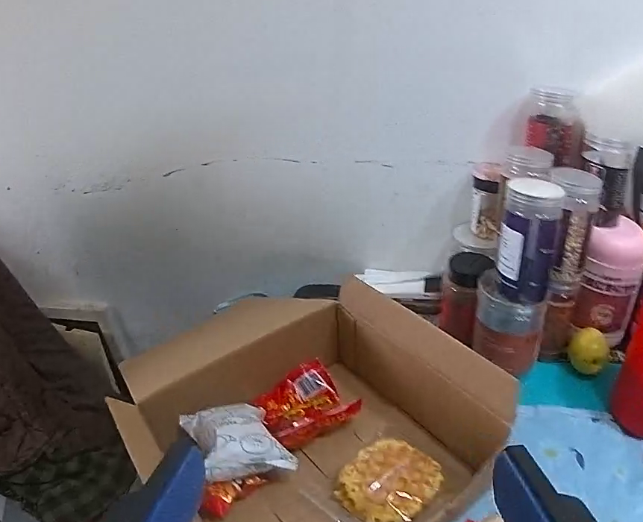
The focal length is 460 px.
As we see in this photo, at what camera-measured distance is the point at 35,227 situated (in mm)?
834

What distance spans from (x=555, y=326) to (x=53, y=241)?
91.6cm

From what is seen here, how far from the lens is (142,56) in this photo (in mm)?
616

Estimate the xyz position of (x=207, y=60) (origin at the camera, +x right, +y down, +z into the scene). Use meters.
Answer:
(-0.163, -0.292, 0.601)

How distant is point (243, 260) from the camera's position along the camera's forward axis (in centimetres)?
75.5

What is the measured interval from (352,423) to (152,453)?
0.684 ft

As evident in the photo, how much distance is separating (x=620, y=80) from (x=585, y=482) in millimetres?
482

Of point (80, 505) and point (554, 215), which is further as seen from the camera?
point (80, 505)

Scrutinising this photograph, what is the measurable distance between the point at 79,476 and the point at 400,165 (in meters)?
0.757

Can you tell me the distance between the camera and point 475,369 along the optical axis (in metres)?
0.351

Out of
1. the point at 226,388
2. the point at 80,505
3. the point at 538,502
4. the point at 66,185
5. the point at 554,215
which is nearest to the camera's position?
the point at 538,502

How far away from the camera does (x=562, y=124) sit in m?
0.487

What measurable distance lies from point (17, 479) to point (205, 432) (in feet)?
1.706

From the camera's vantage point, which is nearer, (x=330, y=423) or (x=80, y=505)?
(x=330, y=423)

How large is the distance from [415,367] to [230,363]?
6.97 inches

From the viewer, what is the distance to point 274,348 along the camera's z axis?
455mm

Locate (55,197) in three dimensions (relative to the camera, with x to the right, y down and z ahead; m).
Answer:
(-0.517, -0.140, 0.783)

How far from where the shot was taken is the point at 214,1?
1.825 ft

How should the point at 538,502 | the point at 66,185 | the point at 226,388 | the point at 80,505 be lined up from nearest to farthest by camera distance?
1. the point at 538,502
2. the point at 226,388
3. the point at 80,505
4. the point at 66,185

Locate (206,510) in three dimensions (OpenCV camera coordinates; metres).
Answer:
(-0.103, 0.213, 0.347)

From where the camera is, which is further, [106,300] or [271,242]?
[106,300]

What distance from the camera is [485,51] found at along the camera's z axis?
0.510 meters

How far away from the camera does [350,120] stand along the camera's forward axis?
0.602 metres
